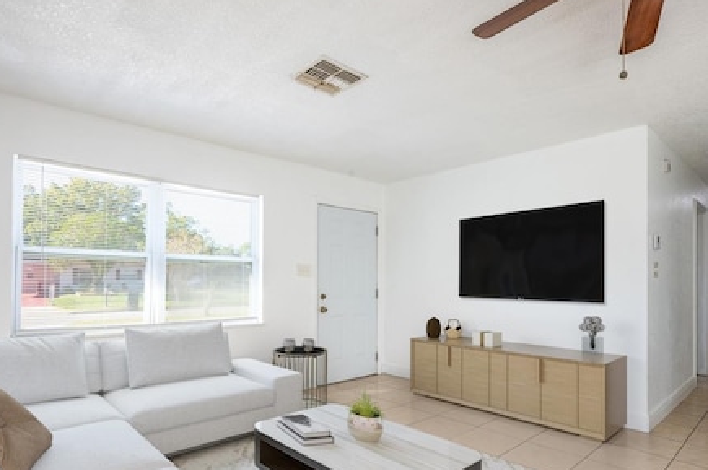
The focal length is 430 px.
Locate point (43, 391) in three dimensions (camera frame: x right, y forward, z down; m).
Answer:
(-1.99, 2.77, 1.02)

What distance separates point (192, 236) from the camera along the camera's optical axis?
422 cm

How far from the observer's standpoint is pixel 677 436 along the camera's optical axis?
3250mm

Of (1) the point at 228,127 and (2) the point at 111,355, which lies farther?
(1) the point at 228,127

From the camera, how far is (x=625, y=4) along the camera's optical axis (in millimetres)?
2066

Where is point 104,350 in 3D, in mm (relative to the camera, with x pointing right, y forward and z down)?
(-1854, 3232, 878)

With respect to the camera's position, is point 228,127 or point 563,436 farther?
point 228,127

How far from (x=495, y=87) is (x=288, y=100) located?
1.45 m

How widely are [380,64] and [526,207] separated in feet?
7.98

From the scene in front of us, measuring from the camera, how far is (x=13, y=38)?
256cm

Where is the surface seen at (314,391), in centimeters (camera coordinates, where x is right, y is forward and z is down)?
(-39, 434, 163)

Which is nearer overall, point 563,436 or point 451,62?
point 451,62

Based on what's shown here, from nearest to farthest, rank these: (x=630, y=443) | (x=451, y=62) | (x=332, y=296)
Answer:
(x=451, y=62)
(x=630, y=443)
(x=332, y=296)

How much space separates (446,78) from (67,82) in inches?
99.4

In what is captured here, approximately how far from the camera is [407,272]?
5501 millimetres

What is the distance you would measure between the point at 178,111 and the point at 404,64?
1875 millimetres

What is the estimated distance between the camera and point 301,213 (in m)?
4.97

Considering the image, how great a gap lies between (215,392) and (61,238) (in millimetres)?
1770

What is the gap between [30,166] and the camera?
3.44 m

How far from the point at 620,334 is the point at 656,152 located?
1638 mm

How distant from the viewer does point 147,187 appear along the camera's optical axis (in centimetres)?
399

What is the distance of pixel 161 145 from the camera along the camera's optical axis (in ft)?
13.2

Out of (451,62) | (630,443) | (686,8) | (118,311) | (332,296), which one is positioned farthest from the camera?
(332,296)
